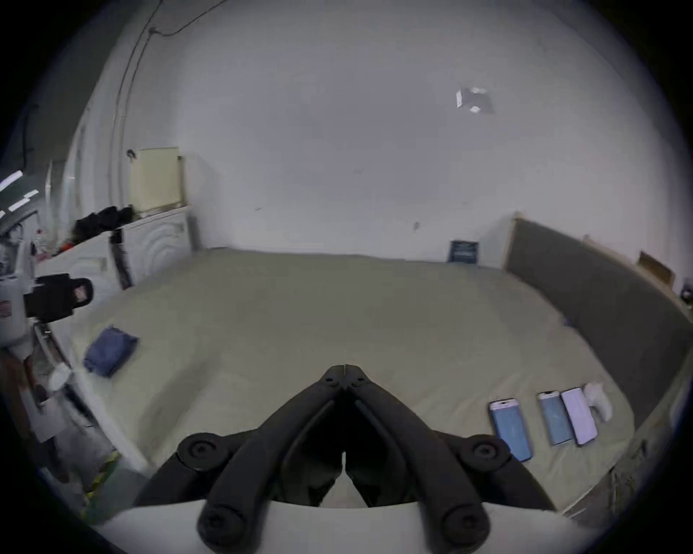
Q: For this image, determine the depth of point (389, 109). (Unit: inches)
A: About 32.7in from the camera.
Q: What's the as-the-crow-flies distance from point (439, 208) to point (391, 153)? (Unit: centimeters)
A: ~39.7cm
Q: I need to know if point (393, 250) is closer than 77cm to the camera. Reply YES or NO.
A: NO
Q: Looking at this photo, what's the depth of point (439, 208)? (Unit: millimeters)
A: Estimated at 1016mm.
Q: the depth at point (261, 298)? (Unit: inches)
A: Somewhere near 26.0in.
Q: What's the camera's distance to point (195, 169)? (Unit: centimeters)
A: 111.8cm or so.
